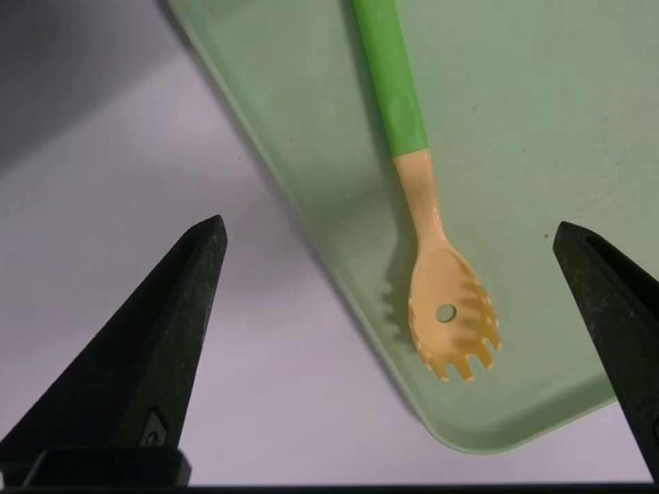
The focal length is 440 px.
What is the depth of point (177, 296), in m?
0.090
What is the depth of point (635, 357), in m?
0.088
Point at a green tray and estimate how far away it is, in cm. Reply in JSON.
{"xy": [610, 105], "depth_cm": 17.8}
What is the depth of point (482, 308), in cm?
18.6
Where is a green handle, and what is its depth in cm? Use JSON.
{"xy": [408, 122], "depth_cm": 16.2}
